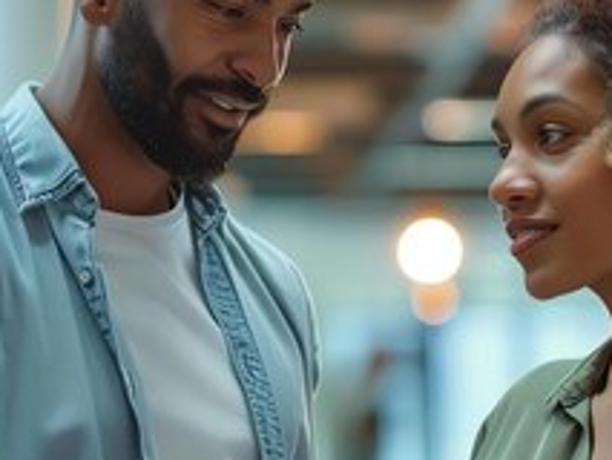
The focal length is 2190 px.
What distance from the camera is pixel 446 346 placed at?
1421 cm

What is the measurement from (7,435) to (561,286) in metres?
0.49

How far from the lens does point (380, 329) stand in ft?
47.2

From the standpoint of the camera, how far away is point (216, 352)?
2.07 metres

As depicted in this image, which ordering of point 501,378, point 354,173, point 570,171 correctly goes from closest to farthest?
point 570,171 → point 501,378 → point 354,173

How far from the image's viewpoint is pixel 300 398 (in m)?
2.18

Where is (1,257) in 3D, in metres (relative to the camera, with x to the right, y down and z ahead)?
(-0.27, 0.02, 1.91)

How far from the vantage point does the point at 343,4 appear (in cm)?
1181

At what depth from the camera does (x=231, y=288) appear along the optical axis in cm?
214

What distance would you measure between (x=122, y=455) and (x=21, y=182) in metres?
0.27

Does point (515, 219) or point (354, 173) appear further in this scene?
point (354, 173)

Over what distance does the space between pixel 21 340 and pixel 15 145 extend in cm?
23

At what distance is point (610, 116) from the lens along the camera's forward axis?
188 centimetres

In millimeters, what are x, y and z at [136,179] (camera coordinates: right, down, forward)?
(-160, -48, 2068)

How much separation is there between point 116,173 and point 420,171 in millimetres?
14108

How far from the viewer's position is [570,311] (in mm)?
13801

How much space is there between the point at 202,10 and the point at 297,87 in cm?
1204

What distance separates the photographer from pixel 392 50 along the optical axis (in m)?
12.5

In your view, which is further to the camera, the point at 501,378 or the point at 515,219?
the point at 501,378

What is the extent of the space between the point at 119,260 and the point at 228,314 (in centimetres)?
14

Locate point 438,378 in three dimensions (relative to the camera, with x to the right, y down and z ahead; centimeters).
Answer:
(85, 96, 1415)

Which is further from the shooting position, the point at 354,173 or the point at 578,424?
the point at 354,173

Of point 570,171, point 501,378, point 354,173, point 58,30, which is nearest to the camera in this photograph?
point 570,171
